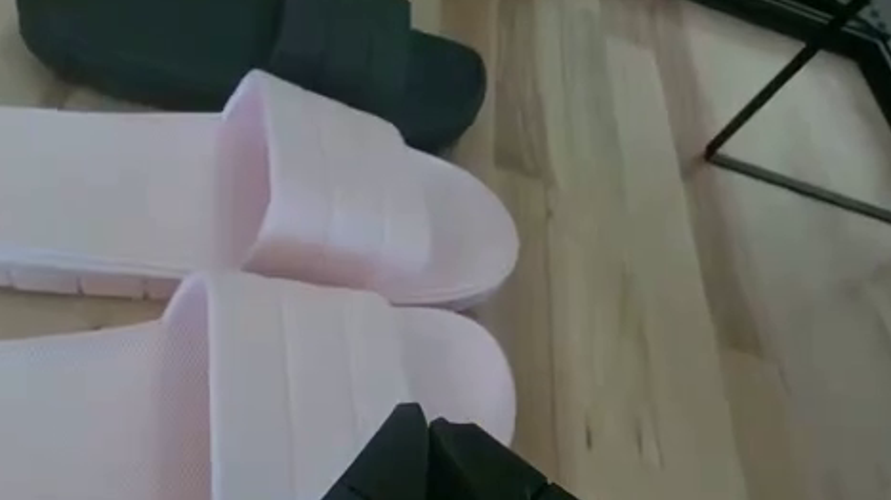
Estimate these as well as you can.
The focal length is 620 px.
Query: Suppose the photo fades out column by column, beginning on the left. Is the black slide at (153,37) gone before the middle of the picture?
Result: yes
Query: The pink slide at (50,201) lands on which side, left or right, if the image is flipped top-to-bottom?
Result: left
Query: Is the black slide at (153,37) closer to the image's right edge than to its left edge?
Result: no
